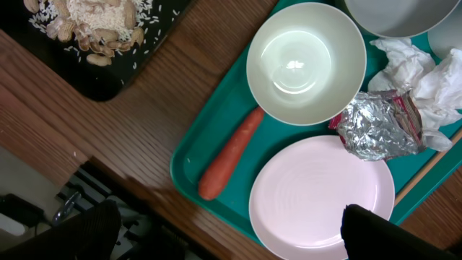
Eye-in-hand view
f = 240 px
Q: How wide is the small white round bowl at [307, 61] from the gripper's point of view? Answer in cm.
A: approximately 11.9 centimeters
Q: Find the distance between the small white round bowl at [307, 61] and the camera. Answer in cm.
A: approximately 27.3 centimeters
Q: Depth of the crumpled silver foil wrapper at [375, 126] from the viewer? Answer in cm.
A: approximately 25.1 centimeters
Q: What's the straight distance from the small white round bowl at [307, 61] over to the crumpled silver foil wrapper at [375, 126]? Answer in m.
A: approximately 0.104 meters
